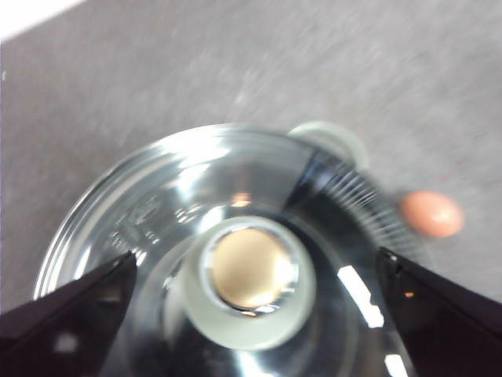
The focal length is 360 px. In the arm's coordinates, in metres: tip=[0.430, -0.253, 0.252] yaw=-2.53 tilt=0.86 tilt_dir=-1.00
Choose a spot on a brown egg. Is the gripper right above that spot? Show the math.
Brown egg: pixel (429, 211)
Going straight down, the gripper lands at: (253, 288)
Offset right in the picture ≈ 0.190 m
Offset up in the picture ≈ 0.119 m
Picture right, in the arm's axes = (cos(yaw), sin(yaw)) = (cos(-2.53), sin(-2.53)) = (-0.819, -0.574)
Picture up, in the arm's axes = (-sin(yaw), cos(yaw)) = (0.574, -0.819)
Move = offset right × picture right + offset up × picture up = 0.190 × (-0.819, -0.574) + 0.119 × (0.574, -0.819) = (-0.087, -0.207) m
Goal = tip + move = (0.430, -0.253) + (-0.087, -0.207) = (0.343, -0.460) m
Length of the move = √((-0.087)² + (-0.207)²) = 0.225 m
Lined up (within 0.02 m)? 0.225 ≥ 0.02, so no
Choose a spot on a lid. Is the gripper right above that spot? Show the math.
Lid: pixel (213, 200)
Going straight down, the gripper lands at: (253, 288)
Offset right in the picture ≈ -0.031 m
Offset up in the picture ≈ 0.095 m
Picture right, in the arm's axes = (cos(yaw), sin(yaw)) = (cos(-2.53), sin(-2.53)) = (-0.819, -0.574)
Picture up, in the arm's axes = (-sin(yaw), cos(yaw)) = (0.574, -0.819)
Move = offset right × picture right + offset up × picture up = -0.031 × (-0.819, -0.574) + 0.095 × (0.574, -0.819) = (0.080, -0.060) m
Goal = tip + move = (0.430, -0.253) + (0.080, -0.060) = (0.510, -0.313) m
Length of the move = √(0.080² + (-0.060)²) = 0.100 m
Lined up (within 0.02 m)? 0.100 ≥ 0.02, so no
